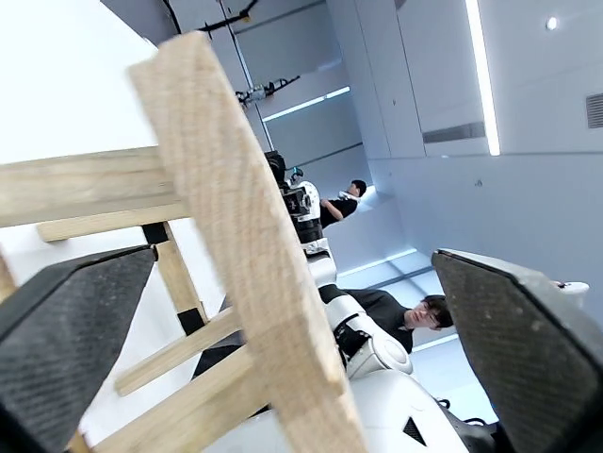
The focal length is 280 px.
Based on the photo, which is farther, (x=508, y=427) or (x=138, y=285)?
(x=138, y=285)

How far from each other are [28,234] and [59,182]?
0.234 metres

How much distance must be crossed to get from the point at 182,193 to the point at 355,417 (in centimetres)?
7.6

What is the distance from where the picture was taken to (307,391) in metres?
0.075

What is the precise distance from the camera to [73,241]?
0.313 meters

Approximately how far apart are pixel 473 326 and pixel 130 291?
9.4cm

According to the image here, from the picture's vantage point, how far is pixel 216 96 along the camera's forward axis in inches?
2.89

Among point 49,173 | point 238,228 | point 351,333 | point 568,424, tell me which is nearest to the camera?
point 568,424

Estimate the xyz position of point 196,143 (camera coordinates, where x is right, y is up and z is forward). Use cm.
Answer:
(-2.7, 2.5, 7.3)

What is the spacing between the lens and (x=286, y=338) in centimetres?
7.0

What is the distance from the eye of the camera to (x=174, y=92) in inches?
2.87

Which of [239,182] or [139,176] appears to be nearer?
[239,182]

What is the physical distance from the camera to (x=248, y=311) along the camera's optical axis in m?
0.068

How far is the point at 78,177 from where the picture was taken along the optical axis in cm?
10.0

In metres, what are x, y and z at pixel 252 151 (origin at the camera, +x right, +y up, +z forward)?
(-0.013, 0.023, 0.074)

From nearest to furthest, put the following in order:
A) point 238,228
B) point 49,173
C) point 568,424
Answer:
point 568,424
point 238,228
point 49,173

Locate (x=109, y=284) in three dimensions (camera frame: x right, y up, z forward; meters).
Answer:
(-0.049, -0.011, 0.072)

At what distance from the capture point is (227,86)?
0.247ft

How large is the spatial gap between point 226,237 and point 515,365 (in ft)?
0.228

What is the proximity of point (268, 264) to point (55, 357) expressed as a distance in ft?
0.144

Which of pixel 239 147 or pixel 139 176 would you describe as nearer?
pixel 239 147

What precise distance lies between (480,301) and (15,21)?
55.2 centimetres

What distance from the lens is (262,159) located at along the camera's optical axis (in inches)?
2.98
